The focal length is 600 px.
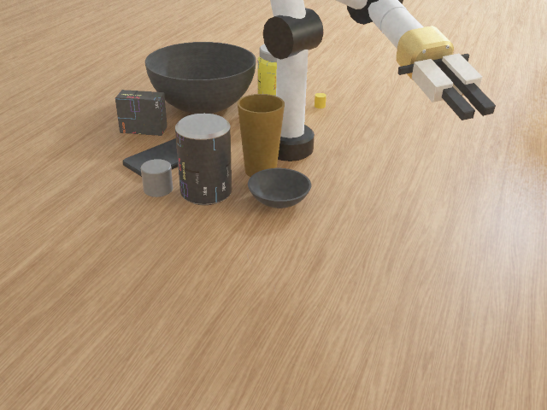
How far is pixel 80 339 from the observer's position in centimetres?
62.2

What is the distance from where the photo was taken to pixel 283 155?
3.075ft

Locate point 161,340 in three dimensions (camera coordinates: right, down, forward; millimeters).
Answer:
(-116, 141, 623)

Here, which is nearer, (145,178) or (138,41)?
(145,178)

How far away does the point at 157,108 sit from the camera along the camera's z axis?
0.983 metres

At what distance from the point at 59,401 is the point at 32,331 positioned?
10.4cm

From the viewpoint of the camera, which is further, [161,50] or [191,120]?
[161,50]

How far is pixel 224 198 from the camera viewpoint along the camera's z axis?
0.841m

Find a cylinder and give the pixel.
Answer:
[156,178]

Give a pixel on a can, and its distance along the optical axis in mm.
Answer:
[204,158], 791 mm

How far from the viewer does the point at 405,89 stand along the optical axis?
120.2 cm

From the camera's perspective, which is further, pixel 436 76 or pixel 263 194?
pixel 263 194

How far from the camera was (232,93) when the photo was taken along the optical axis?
103.4 centimetres

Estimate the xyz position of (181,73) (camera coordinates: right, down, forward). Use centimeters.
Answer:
(-17.8, -25.6, 115.6)

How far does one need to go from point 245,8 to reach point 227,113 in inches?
27.07

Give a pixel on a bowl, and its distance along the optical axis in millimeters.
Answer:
(201, 67), 1168 millimeters

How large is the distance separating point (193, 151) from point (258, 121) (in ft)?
0.357

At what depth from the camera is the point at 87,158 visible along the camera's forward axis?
0.942 metres

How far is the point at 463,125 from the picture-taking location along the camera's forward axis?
3.495 ft

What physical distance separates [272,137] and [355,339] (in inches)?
13.52
